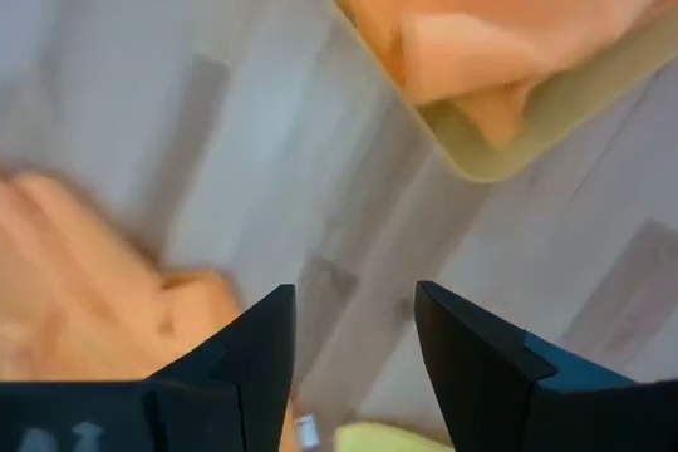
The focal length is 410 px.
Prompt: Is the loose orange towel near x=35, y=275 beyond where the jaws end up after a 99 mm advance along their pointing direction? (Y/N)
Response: Y.

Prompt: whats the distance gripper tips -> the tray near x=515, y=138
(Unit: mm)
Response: 184 mm.

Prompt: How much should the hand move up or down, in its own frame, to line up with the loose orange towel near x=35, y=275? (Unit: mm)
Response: 70 mm down.

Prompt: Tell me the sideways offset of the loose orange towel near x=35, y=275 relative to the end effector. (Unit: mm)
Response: 206 mm to the left.

